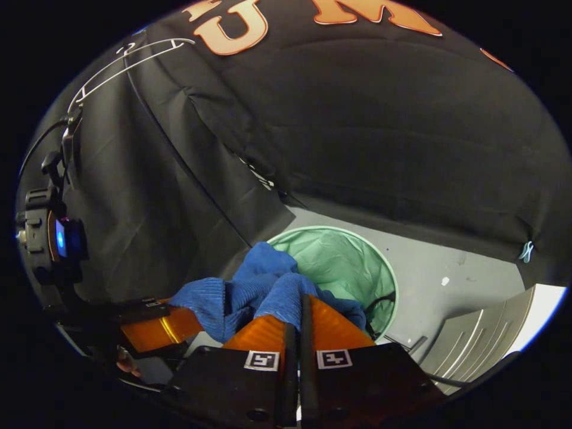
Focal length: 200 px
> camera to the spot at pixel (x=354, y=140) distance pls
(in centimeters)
61 centimeters
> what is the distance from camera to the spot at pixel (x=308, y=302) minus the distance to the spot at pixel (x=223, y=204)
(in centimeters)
-81 centimeters
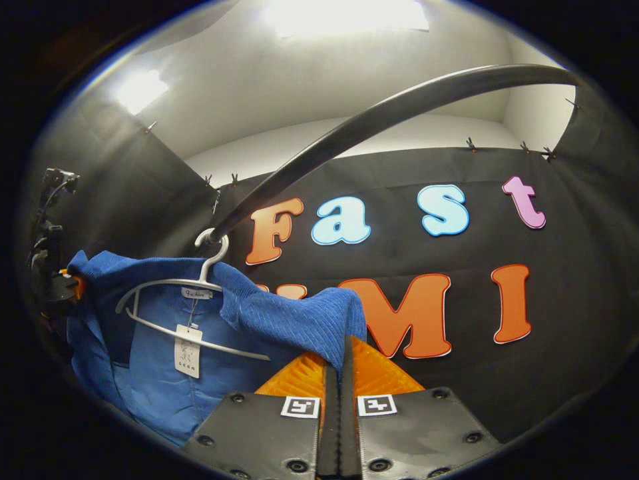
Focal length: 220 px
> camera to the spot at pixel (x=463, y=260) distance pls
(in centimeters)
59 centimeters
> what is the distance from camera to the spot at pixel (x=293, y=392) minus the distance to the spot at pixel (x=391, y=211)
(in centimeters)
-71 centimeters
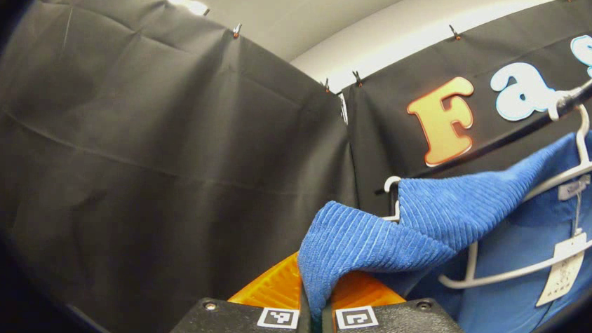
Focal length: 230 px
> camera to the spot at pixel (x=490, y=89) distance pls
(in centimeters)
50 centimeters
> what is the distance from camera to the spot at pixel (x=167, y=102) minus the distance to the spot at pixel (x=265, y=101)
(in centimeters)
-25 centimeters
